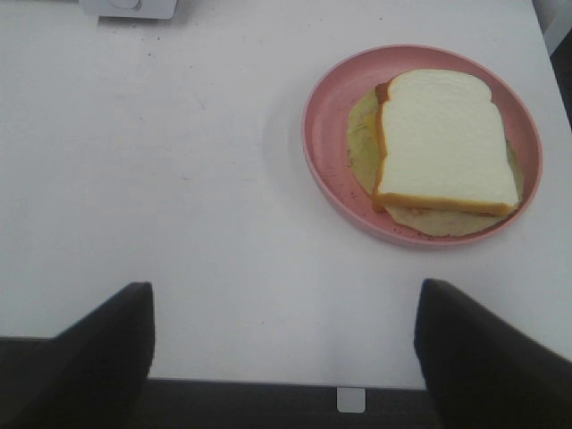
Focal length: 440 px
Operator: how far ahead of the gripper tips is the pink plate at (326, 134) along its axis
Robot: The pink plate at (326, 134) lies ahead of the gripper tips, along the gripper axis, by 303 mm.
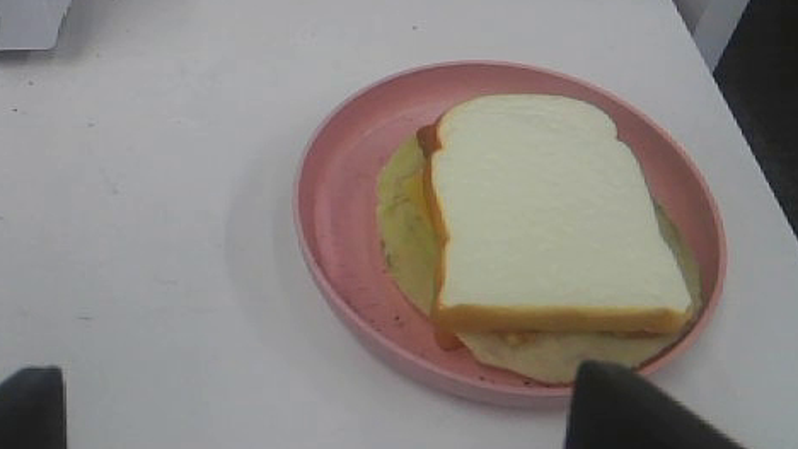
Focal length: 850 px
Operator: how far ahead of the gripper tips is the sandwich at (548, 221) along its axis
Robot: The sandwich at (548, 221) lies ahead of the gripper tips, along the gripper axis, by 249 mm.
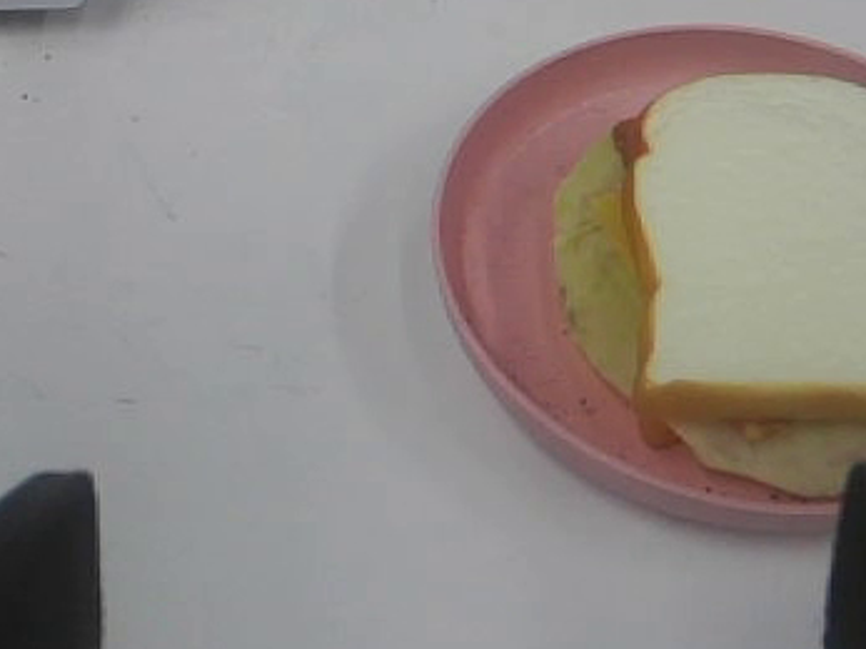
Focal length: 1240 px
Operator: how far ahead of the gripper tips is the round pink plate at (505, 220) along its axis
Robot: The round pink plate at (505, 220) lies ahead of the gripper tips, along the gripper axis, by 314 mm.
